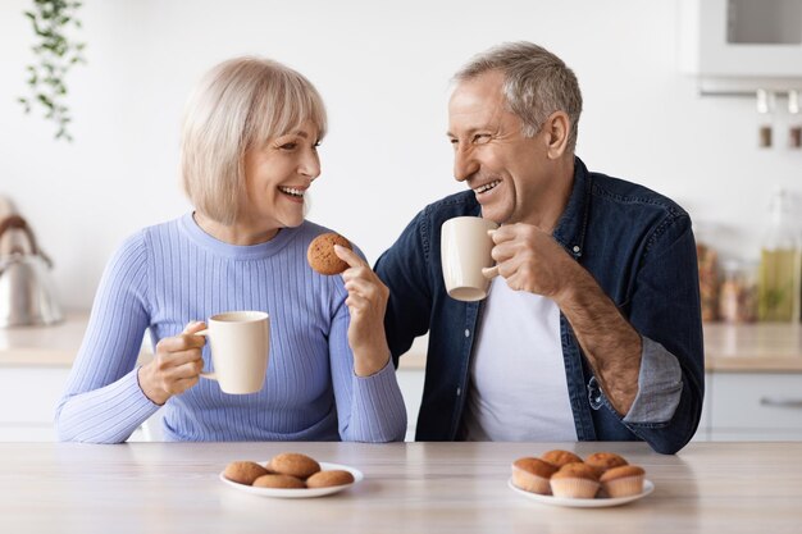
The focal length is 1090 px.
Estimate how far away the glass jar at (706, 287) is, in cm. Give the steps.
Edge pixels: (703, 242), (710, 322)
Physical size ≈ 24.5 cm
Size in the image = sqrt((710 - 703)^2 + (322 - 242)^2) = 80 px
Distance from the camera = focal length * physical size / size in the image = 1090 * 24.5 / 80 = 333.8 cm
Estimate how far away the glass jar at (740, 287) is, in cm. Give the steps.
Edge pixels: (734, 259), (734, 323)
Physical size ≈ 19.6 cm
Size in the image = 323 - 259 = 64 px
Distance from the camera = focal length * physical size / size in the image = 1090 * 19.6 / 64 = 333.8 cm
